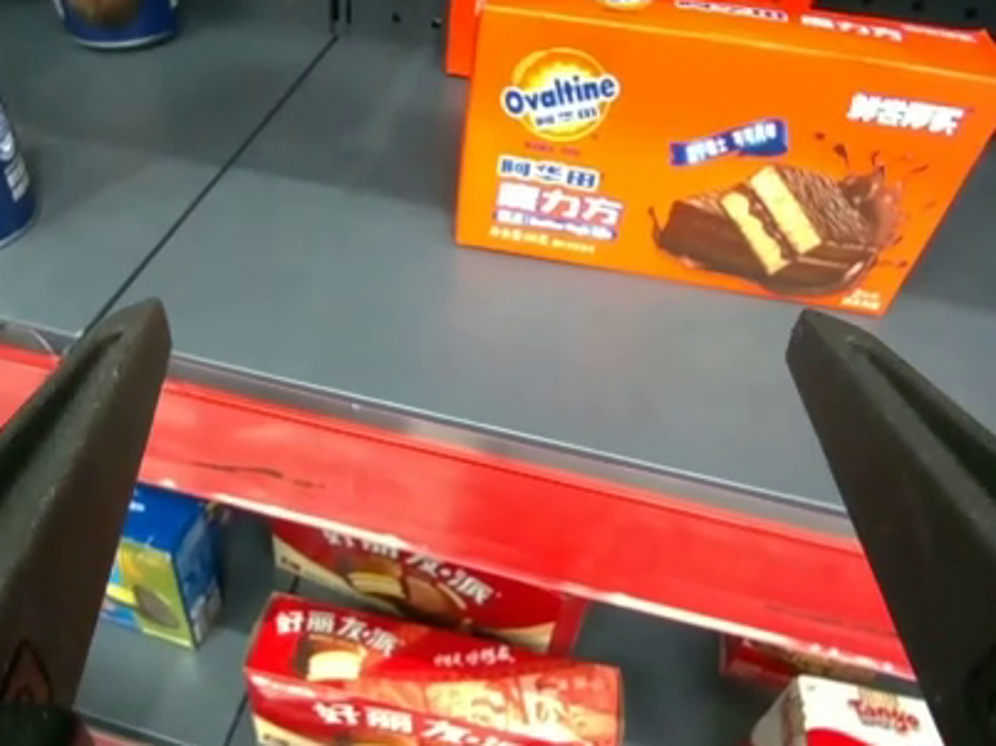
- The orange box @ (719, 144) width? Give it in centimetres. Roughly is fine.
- About 10 centimetres across.
